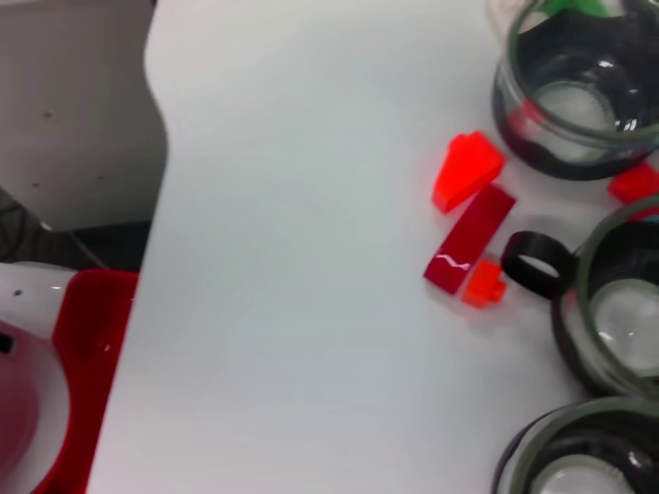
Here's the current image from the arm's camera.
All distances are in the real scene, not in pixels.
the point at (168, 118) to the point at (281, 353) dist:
12 centimetres
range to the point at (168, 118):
30 centimetres
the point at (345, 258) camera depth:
27 centimetres
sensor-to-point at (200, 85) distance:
30 centimetres
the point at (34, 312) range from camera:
80 centimetres
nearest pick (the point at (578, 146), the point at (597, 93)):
the point at (578, 146)
